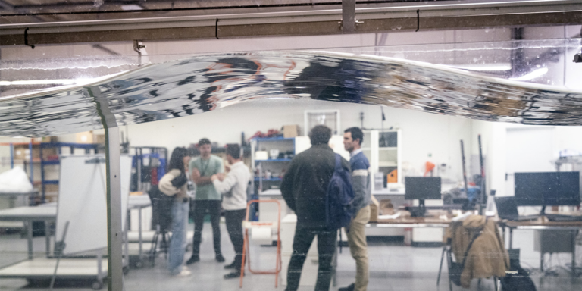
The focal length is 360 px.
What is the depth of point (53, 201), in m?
3.74
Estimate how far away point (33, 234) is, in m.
3.68
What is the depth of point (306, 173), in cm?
326.9
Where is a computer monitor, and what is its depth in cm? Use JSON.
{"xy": [547, 189], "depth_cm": 329.1}
